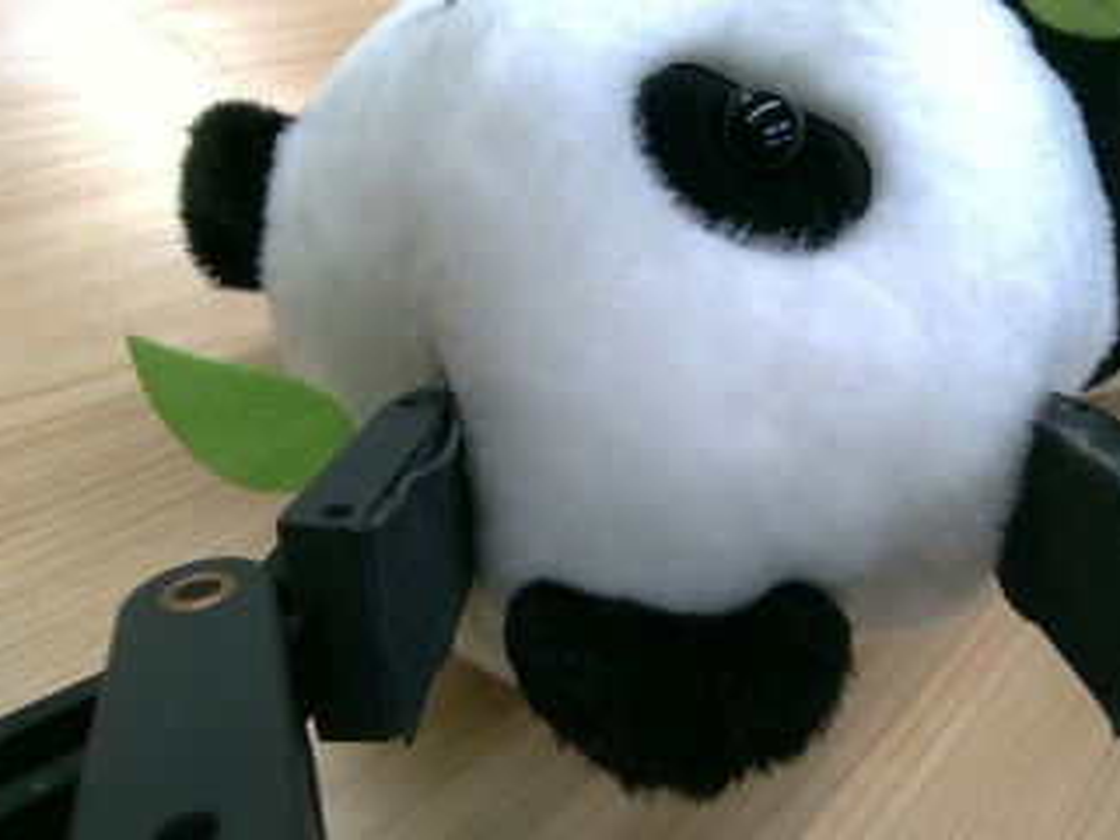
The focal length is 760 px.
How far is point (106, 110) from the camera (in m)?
0.191
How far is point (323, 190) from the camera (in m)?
0.096
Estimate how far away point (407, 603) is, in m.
0.072
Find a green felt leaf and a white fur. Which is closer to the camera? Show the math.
Green felt leaf: pixel (260, 425), depth ≈ 13.9 cm
White fur: pixel (750, 407), depth ≈ 8.5 cm
Comparison: 8.5 < 13.9
Closer to the camera: white fur
